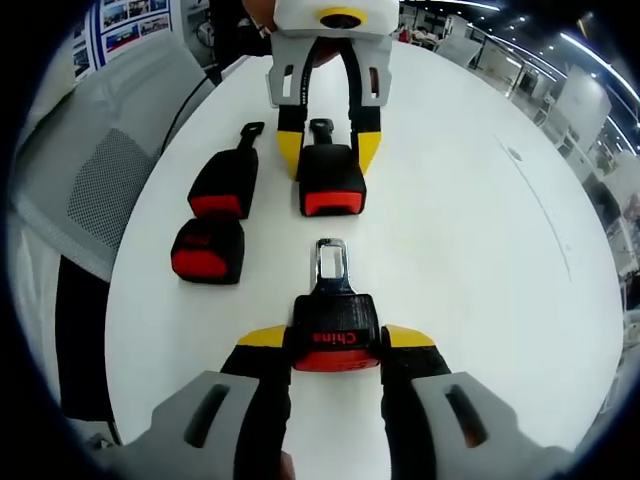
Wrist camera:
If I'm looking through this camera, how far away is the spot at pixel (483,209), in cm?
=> 20.4 centimeters.
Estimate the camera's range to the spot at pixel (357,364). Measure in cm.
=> 10.0 centimeters.
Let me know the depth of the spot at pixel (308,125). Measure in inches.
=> 9.7 inches.
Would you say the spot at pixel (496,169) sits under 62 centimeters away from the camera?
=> Yes.
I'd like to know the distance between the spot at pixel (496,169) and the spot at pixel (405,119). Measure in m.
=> 0.176 meters.
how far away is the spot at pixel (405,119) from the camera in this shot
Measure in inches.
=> 11.0 inches.
